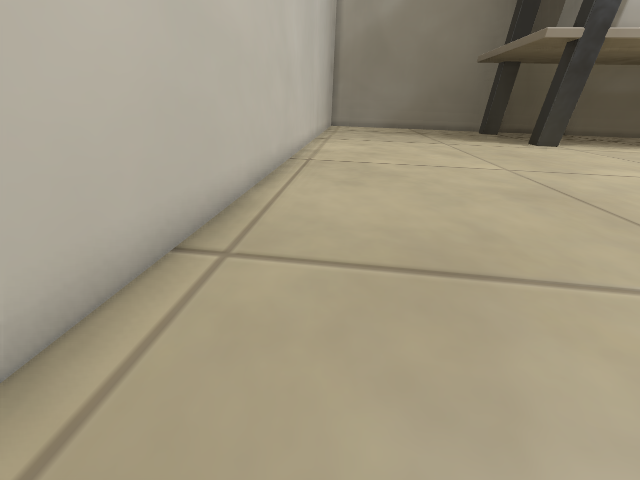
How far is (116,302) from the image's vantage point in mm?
165

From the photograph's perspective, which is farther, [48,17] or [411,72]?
[411,72]

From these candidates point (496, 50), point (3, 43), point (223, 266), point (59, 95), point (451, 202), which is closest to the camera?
point (3, 43)

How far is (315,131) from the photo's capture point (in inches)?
39.93

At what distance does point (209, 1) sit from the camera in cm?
25.0

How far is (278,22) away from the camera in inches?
18.08

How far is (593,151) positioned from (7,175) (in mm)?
1387

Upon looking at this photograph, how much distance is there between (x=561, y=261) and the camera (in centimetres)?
22.6

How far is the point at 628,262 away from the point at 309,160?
52.5cm

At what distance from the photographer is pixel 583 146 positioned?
103.4 centimetres

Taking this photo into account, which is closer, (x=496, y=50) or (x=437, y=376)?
(x=437, y=376)

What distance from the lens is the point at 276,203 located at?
0.337 metres

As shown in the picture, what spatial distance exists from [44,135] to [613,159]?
119.6 centimetres

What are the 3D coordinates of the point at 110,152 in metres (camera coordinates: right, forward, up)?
(-0.131, 0.160, 0.055)

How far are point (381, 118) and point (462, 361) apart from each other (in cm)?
173.4

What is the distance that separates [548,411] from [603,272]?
0.574ft

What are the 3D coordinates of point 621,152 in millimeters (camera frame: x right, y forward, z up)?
(1062, 902, 308)

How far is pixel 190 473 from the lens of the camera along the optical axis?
0.090m

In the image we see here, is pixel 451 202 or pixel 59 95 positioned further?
pixel 451 202

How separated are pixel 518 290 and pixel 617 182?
0.553 m

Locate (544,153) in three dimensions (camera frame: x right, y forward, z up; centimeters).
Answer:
(72.2, 82.4, 27.8)

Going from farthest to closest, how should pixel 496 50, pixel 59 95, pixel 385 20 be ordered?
pixel 385 20 → pixel 496 50 → pixel 59 95

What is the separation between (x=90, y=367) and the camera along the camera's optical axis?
12.4cm
